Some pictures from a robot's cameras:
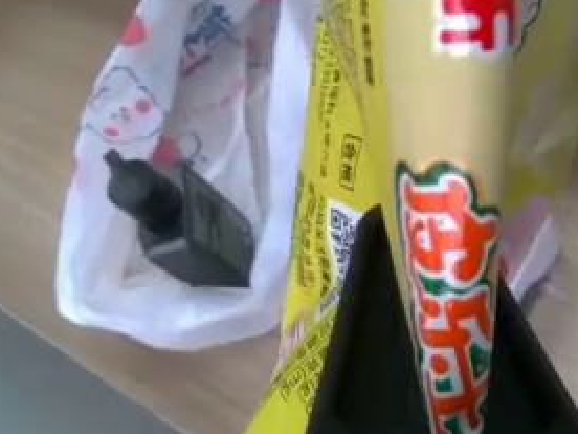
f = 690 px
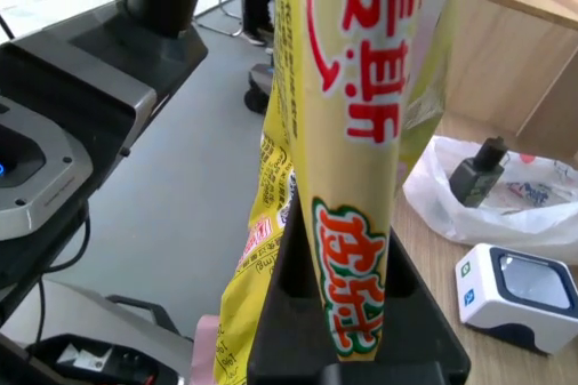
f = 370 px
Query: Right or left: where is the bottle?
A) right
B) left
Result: A) right
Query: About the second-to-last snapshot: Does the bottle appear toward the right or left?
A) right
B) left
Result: B) left
